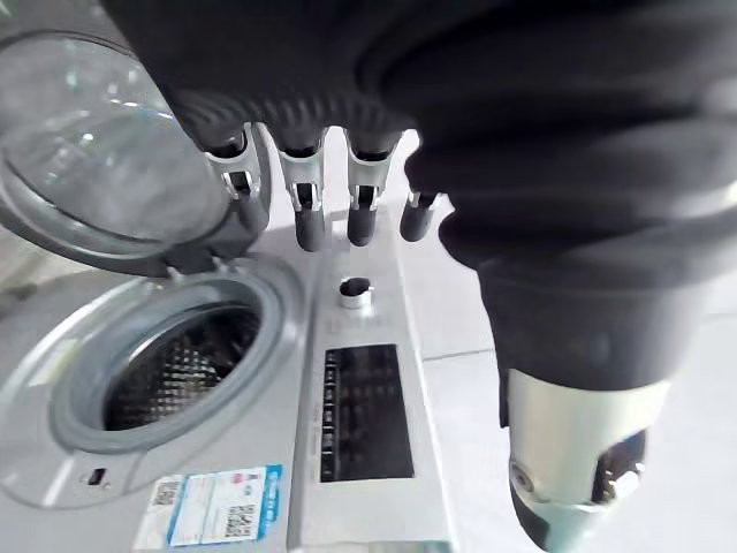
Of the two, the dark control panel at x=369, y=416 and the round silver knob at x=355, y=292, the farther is the round silver knob.
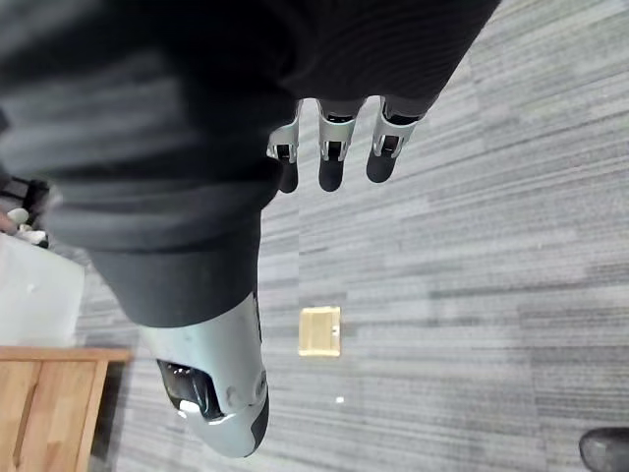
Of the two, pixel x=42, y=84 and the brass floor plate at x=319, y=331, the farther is the brass floor plate at x=319, y=331.
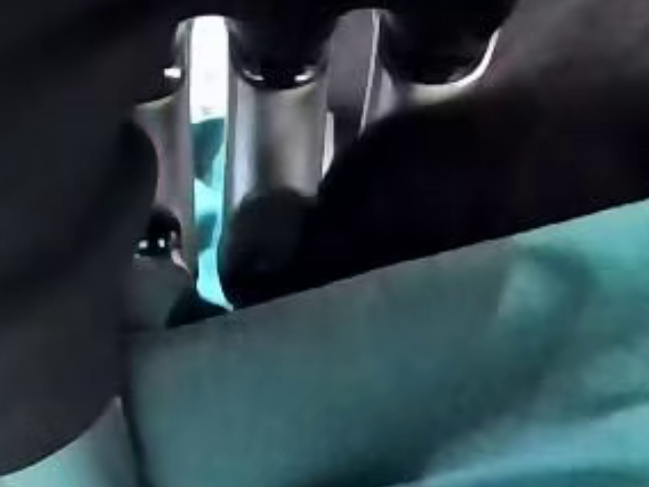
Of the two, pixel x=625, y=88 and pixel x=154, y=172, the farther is pixel x=625, y=88.
